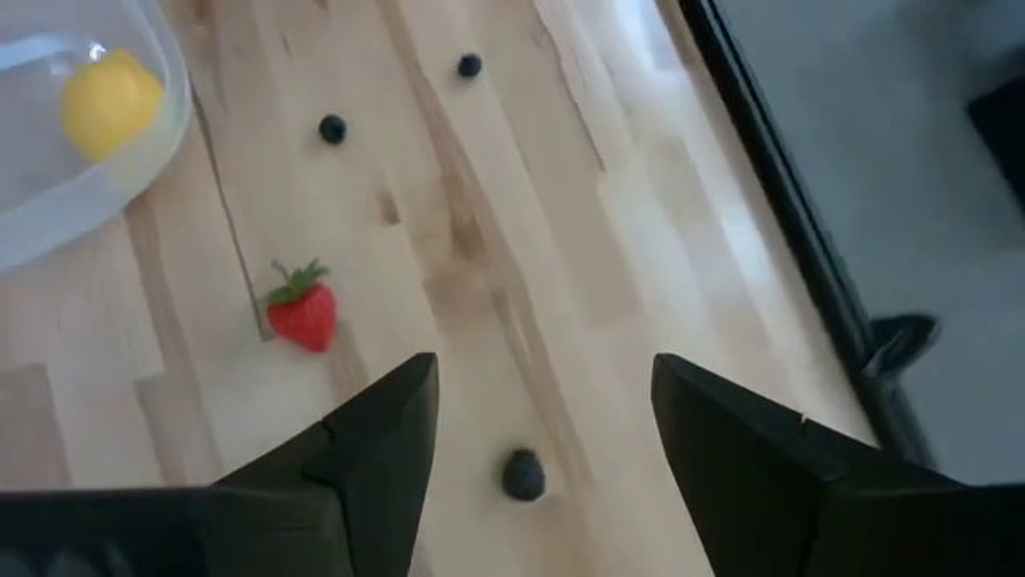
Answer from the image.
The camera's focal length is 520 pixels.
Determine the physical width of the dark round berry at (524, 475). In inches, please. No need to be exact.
1 inch.
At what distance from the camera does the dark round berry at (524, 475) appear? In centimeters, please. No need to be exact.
28 centimeters.
